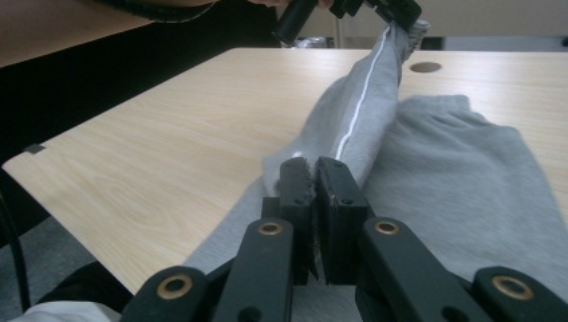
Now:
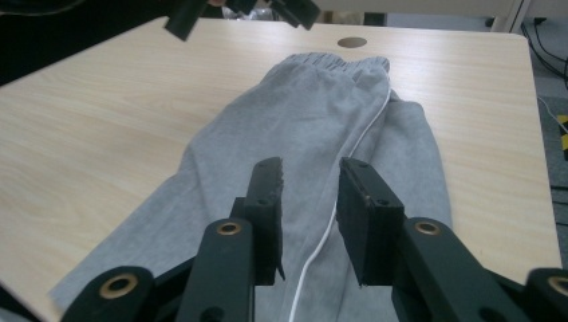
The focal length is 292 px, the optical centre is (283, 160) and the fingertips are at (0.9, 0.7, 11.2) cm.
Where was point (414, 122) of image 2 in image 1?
[513, 147]
